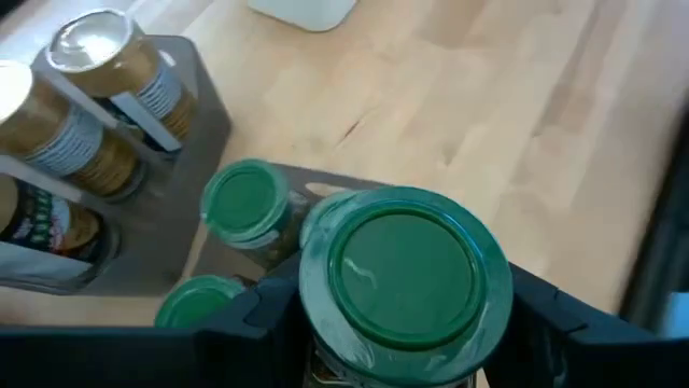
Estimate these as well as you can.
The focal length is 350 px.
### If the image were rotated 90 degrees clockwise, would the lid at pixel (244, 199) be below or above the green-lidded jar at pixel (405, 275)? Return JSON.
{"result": "above"}

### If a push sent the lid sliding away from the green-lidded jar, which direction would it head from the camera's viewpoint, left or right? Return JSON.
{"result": "left"}

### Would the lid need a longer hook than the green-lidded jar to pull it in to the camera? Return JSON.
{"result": "yes"}

